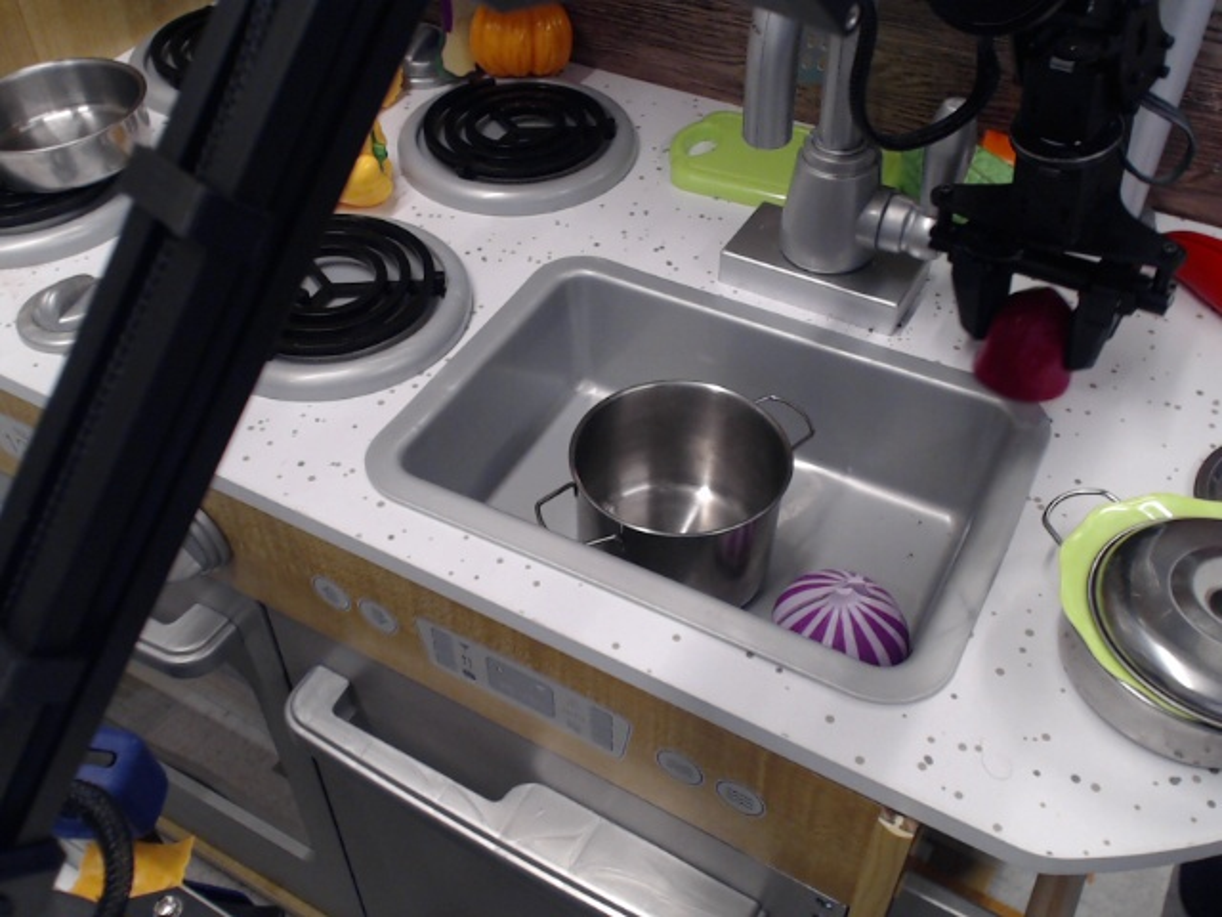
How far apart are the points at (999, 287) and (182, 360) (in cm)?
42.7
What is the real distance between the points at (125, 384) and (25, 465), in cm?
2.5
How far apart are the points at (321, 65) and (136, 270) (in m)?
0.041
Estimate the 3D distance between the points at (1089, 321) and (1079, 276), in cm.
1.9
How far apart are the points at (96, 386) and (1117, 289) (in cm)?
40.3
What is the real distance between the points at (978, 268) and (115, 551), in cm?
40.3
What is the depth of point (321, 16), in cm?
16.0
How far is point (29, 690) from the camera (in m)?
0.179
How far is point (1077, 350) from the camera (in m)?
0.490
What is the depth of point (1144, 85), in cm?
42.1
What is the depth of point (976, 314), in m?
0.512
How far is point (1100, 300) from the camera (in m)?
0.465
